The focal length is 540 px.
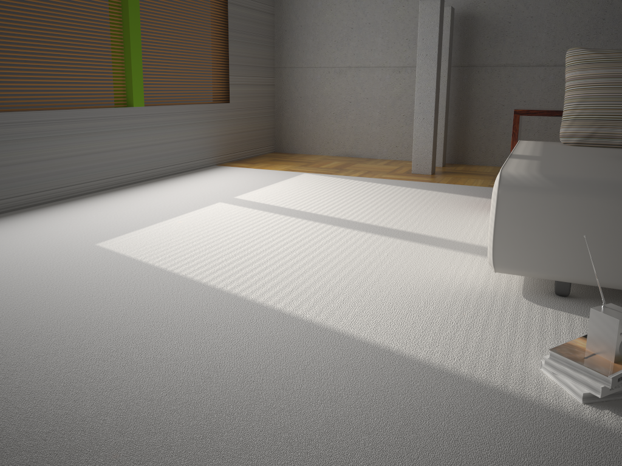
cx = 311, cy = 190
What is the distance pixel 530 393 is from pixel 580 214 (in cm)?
84

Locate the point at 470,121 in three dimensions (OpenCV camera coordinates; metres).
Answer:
(1.79, -0.77, 6.02)

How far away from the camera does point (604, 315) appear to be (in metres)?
1.52

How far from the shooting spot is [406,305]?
2133 millimetres

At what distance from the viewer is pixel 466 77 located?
5.95 m

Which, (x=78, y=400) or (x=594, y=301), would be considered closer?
(x=78, y=400)

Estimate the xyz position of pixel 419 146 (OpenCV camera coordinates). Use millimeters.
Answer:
(1078, -434, 5340)

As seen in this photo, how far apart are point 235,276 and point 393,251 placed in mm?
881

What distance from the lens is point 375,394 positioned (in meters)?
1.51

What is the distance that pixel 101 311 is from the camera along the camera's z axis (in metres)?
2.05

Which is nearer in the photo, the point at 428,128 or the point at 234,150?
the point at 428,128

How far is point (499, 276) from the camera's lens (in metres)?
2.47

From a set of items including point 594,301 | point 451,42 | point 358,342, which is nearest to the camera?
point 358,342

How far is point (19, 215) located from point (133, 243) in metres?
1.13

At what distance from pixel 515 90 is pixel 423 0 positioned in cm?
152

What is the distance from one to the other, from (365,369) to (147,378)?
65cm

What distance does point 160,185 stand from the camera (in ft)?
15.2

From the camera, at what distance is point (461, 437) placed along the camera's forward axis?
1328 millimetres

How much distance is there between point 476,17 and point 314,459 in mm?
5502

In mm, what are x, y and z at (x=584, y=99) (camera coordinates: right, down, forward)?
(1634, -540, 3206)

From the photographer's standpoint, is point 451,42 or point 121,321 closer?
point 121,321

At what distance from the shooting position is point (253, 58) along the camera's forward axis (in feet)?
20.9

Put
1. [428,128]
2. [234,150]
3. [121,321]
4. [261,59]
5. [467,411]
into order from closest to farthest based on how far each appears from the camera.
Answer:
[467,411]
[121,321]
[428,128]
[234,150]
[261,59]
